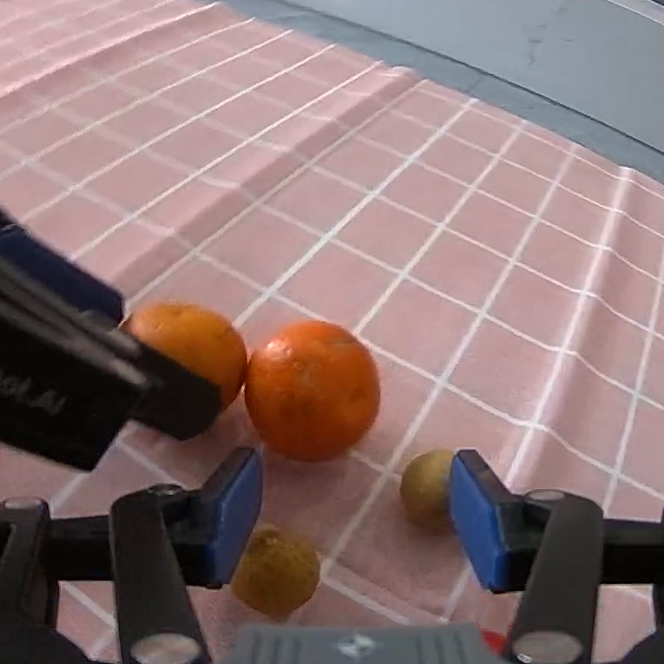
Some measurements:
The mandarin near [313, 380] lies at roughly 18.5cm from the camera.
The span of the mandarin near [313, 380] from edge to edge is 4.1cm.
